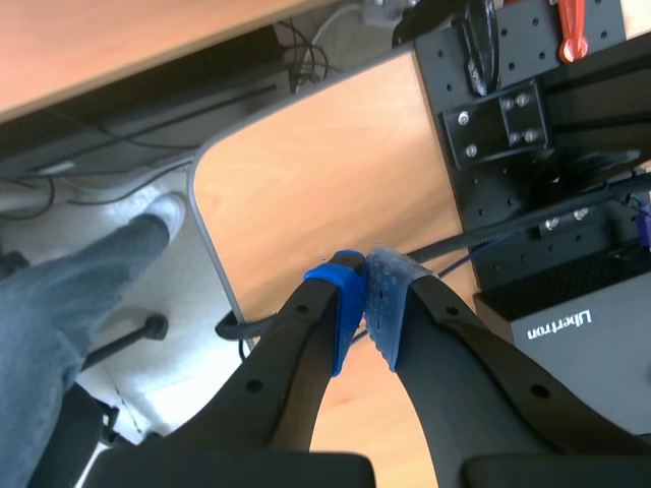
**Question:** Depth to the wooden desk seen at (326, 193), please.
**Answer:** 38.7 centimeters.

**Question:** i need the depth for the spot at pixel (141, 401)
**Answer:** 118.7 centimeters.

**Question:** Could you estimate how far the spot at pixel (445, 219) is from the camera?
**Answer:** 40.1 centimeters.

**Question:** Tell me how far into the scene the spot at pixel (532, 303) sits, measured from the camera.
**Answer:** 36.2 centimeters.

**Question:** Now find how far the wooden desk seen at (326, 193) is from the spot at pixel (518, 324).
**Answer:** 21.0 centimeters.

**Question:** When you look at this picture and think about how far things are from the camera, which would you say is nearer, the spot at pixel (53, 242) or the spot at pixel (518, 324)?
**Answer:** The spot at pixel (518, 324).

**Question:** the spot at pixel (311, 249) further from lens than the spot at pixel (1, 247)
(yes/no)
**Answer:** No.

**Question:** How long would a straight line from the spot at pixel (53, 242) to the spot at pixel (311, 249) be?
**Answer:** 102.2 centimeters.

